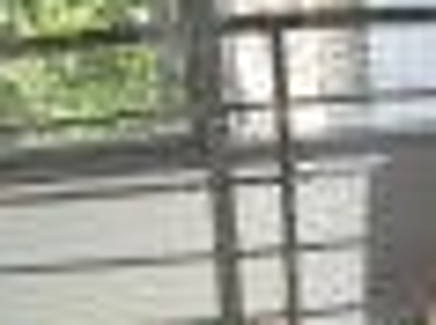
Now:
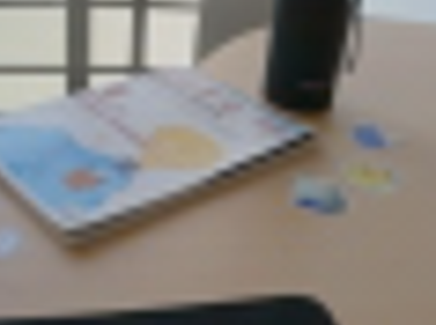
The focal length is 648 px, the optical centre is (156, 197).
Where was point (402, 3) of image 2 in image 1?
out of view
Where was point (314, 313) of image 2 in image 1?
out of view
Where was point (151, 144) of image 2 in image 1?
out of view
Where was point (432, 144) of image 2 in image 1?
out of view
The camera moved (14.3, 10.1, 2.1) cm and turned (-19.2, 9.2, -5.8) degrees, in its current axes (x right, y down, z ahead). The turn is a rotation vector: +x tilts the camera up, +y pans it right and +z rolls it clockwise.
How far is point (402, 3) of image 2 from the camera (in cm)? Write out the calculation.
Same point in image 1: out of view, so can't triangulate
Estimated depth ~ 190.1 cm
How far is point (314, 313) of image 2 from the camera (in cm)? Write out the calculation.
Same point in image 1: out of view, so can't triangulate
Estimated depth ~ 42.3 cm
